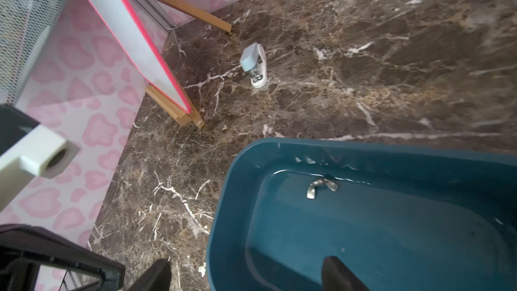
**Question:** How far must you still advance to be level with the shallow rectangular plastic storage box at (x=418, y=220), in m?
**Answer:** Measured along the approach axis, the fingertips are short of the shallow rectangular plastic storage box at (x=418, y=220) by 0.069 m.

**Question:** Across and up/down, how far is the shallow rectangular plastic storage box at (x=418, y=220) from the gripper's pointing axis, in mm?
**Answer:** To line the gripper up with the shallow rectangular plastic storage box at (x=418, y=220) in its own frame, it should move 155 mm right and 34 mm down.

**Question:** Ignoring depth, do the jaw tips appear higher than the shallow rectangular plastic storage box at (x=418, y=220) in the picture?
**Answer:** No.

